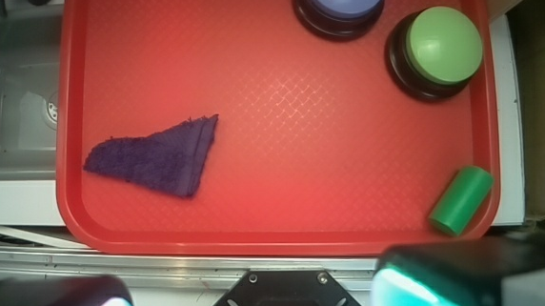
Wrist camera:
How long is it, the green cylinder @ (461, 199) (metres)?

0.068 metres.

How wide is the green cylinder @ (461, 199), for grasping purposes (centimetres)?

3.4 centimetres.

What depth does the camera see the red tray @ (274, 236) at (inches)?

11.3 inches.

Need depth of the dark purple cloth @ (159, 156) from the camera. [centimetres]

28.1 centimetres.

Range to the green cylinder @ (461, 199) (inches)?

10.9 inches.

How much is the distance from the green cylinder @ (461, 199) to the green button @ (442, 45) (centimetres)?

14.1 centimetres.

